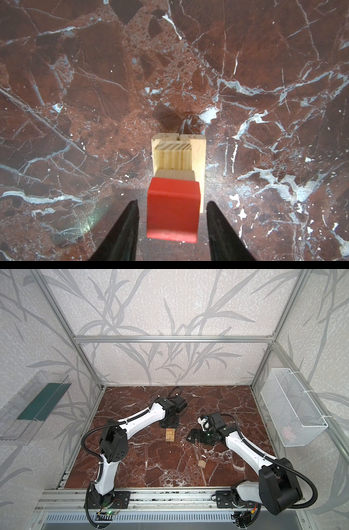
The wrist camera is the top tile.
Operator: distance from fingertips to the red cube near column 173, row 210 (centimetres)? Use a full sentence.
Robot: From the fingertips, the distance to the red cube near column 173, row 210 comes to 0.8 cm.
